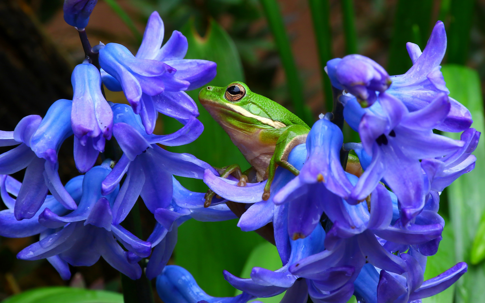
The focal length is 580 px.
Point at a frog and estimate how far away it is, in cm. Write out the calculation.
Location: (254, 132)
Endpoints: (224, 87), (295, 174)
Apparent size = √((295 - 224)² + (174 - 87)²) = 112 px
True size ≈ 2.6 cm
Distance from the camera = focal length × true size / apparent size = 580 × 2.6 / 112 = 13.5 cm
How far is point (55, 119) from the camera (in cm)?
11.1
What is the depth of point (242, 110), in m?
0.137
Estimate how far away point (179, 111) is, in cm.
11.6
